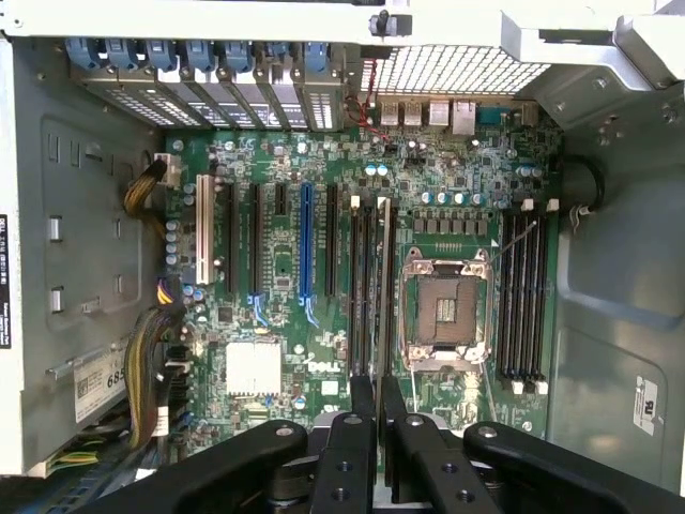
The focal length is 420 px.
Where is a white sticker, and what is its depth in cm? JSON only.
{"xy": [645, 391], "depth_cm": 24.3}
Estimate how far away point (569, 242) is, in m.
0.334
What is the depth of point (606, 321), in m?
0.284
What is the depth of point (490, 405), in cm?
35.2
